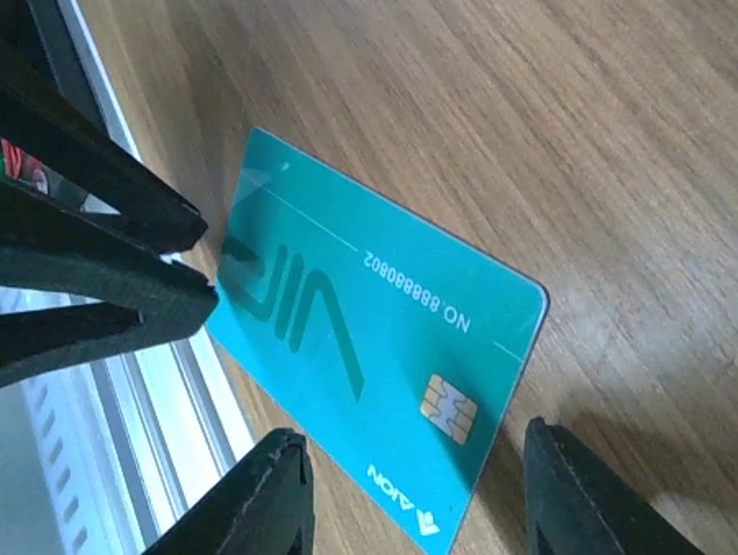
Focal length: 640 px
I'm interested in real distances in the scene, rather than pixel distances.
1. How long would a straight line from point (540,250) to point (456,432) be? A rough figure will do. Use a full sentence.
The real-world distance between point (540,250) and point (456,432) is approximately 4 cm.
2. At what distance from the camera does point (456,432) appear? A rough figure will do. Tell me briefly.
Point (456,432) lies at roughly 11 cm from the camera.
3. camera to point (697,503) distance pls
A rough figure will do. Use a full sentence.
From where the picture was taken, point (697,503) is about 8 cm away.
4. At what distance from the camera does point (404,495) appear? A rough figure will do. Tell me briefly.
Along the camera's viewing axis, point (404,495) is 12 cm out.
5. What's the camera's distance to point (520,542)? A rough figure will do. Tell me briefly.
Looking through the camera, point (520,542) is about 10 cm away.
